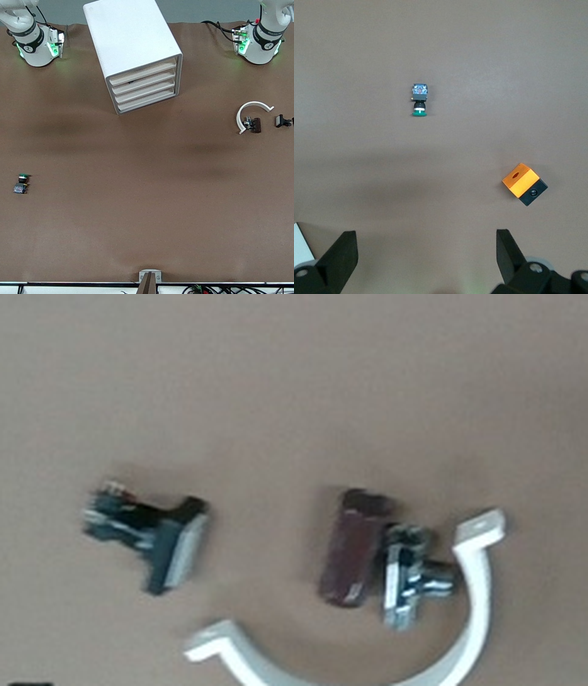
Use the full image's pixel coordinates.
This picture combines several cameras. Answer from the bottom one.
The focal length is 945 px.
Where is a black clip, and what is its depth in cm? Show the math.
Pixel: (146, 534)
Edge pixels: (85, 530), (200, 550)
Size in the image = √((200 − 85)² + (550 − 530)²) = 117 px
True size ≈ 6.5 cm
Depth = focal length × true size / size in the image = 945 × 6.5 / 117 = 52.5 cm
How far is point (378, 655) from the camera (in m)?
0.56
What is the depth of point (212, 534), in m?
0.55
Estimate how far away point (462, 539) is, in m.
0.52
